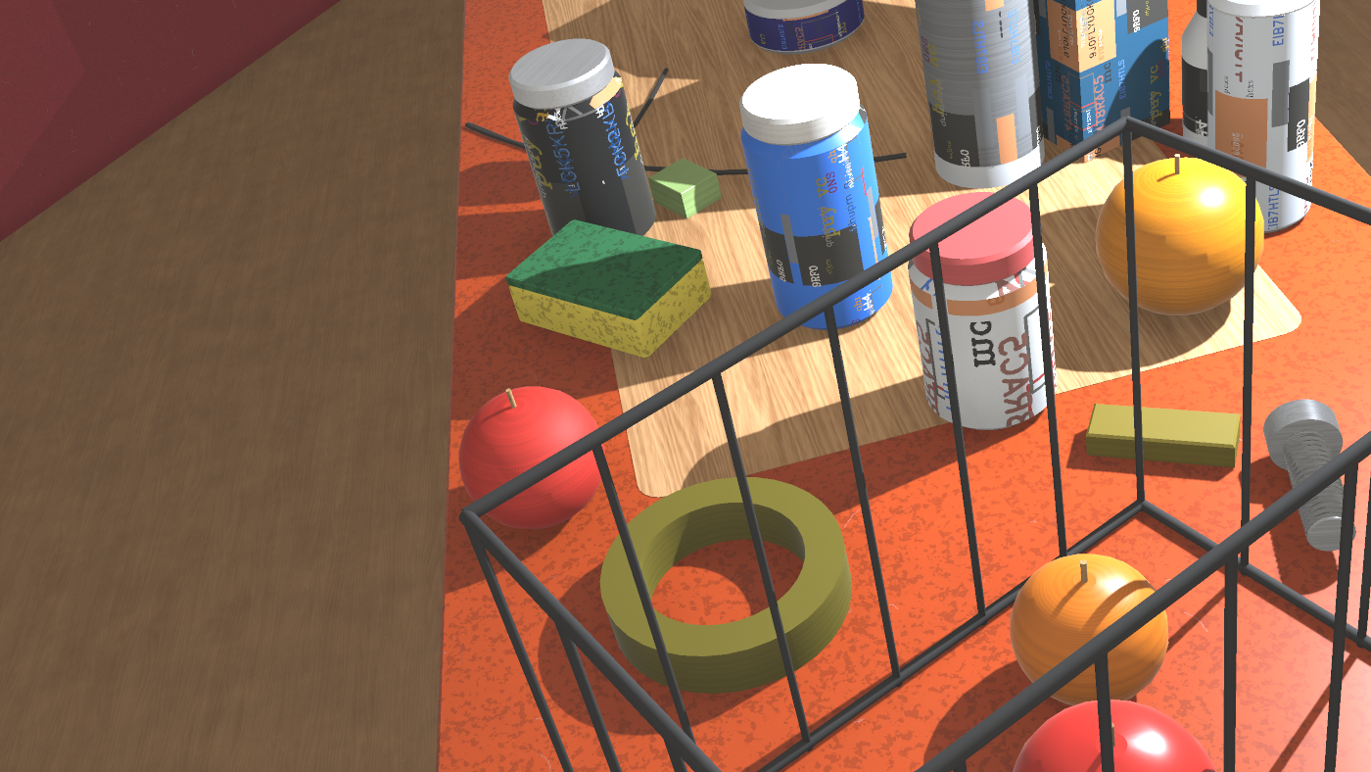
Prompt: Looking at this photo, what's the depth of the block located at 685,187 (cm)? No need to be exact. Just the number.
Response: 96

Prompt: How far apart, point to point, are the block located at 685,187 and the sponge located at 610,287 (cm)? No need to be exact. Just the number.
Response: 13

Prompt: Which of the point at 691,286 and the point at 975,284 is at the greater distance from the camera?
Response: point at 691,286

Prompt: which is deeper the sponge located at 610,287 or the point at 741,172
Response: point at 741,172

Prompt: How far apart, point to point, are the jar located at 815,189 and the point at 741,172 (cm)? No need to be exact. Just the number.
Response: 21

Prompt: Looking at this photo, is the point at 1358,550 farther from the camera than the jar located at 815,189? True or false?
Response: False

Prompt: Determine whether the point at 137,410 is positioned at a distance of less than 150 cm from the camera. True or false?
Response: False

